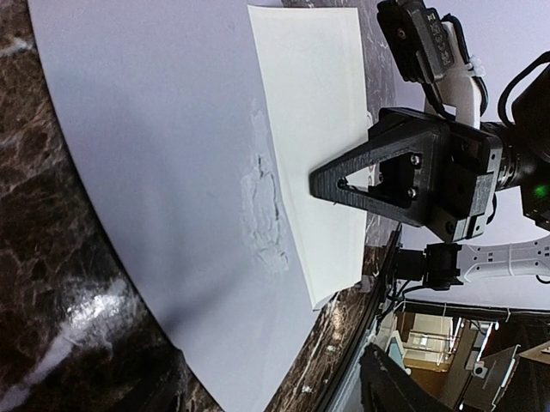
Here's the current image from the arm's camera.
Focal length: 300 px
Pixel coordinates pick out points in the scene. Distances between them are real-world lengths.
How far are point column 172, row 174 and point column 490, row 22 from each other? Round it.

approximately 31 inches

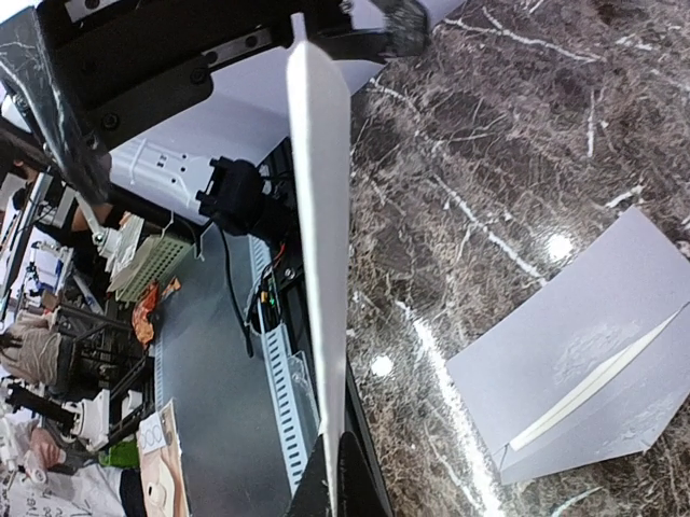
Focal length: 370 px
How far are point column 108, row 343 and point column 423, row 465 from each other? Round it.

approximately 139 inches

